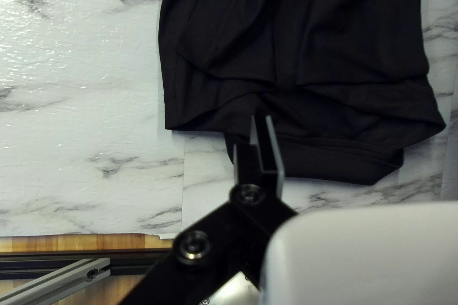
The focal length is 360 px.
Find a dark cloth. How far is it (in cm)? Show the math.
Location: (291, 43)
Edges: (161, 59), (427, 59)
Size in pixels = 427 - 161 = 266 px
Real size ≈ 27.7 cm
Depth = focal length · real size / size in pixels = 360 · 27.7 / 266 = 37.5 cm
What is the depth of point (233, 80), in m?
0.37
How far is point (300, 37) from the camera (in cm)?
37.3
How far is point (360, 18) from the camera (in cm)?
37.8
